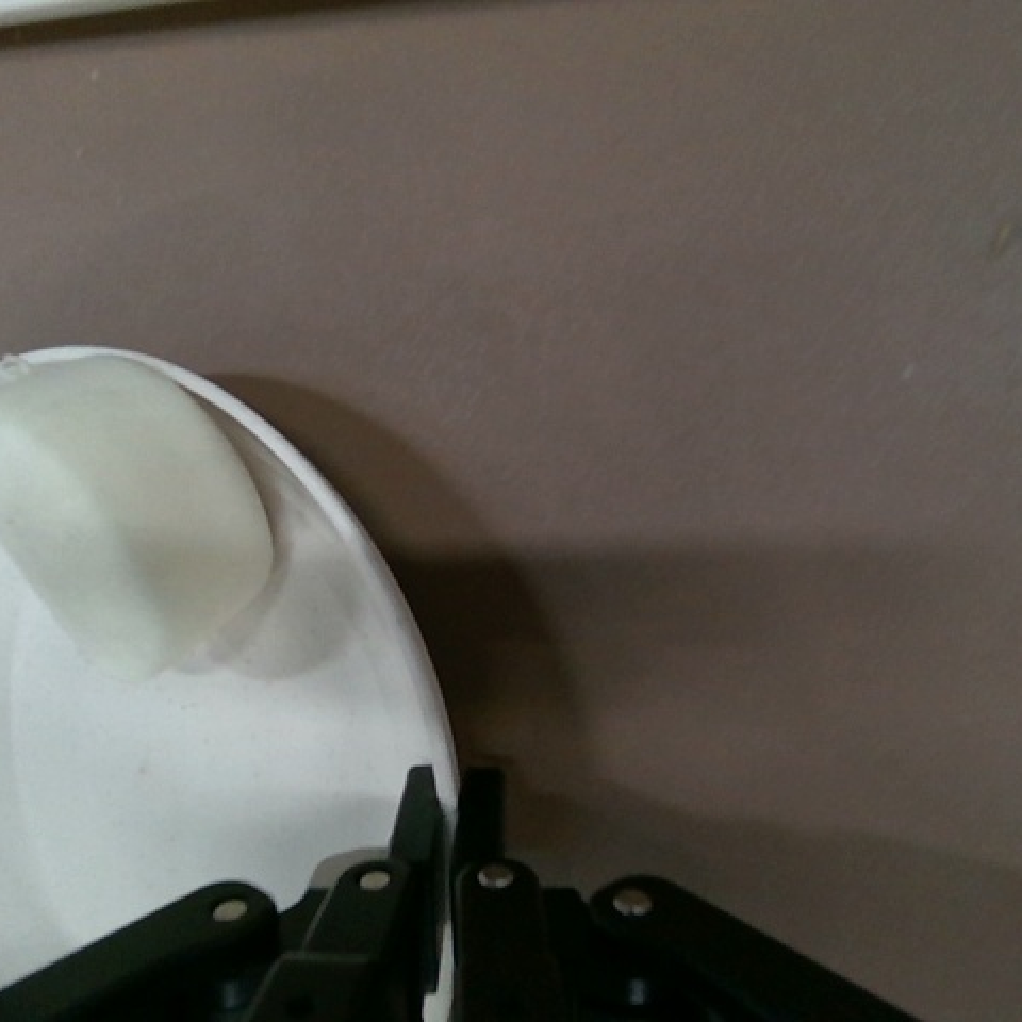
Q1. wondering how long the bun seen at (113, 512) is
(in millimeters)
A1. About 65 mm

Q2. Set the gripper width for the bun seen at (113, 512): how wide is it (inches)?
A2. About 1.6 in

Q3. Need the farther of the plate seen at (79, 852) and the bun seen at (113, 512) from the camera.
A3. The plate

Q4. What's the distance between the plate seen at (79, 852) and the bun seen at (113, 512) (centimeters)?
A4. About 10.6 cm

